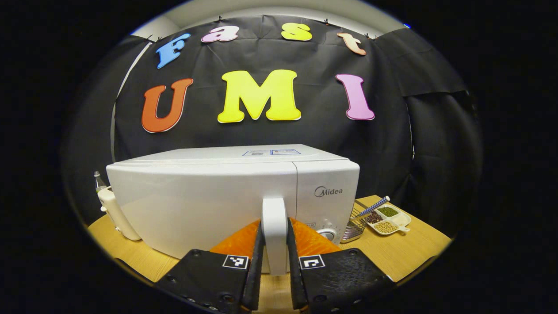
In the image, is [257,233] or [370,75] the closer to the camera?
[257,233]

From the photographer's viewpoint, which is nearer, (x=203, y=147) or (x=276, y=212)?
(x=276, y=212)

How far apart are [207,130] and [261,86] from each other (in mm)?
310

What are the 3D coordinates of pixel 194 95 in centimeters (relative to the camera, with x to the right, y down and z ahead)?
(-37.1, -30.7, 48.5)

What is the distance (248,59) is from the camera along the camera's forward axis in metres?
0.507

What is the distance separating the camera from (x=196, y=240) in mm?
130

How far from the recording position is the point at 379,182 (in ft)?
1.886

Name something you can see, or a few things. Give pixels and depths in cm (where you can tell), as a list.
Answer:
- bench [408,254]
- divided dish [388,220]: 27.0 cm
- microwave oven [209,197]: 12.5 cm

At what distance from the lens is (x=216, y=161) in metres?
0.150

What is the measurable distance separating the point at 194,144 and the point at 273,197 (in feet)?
1.693

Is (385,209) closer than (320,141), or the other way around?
(385,209)

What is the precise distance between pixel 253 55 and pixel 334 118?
0.520 meters

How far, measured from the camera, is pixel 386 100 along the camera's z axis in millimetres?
535

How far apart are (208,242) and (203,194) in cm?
8.1

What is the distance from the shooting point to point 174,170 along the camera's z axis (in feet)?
0.404

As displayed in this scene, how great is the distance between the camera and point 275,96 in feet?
1.784

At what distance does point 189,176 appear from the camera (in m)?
0.121

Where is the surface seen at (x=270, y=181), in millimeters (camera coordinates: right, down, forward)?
(-8, 25, 129)
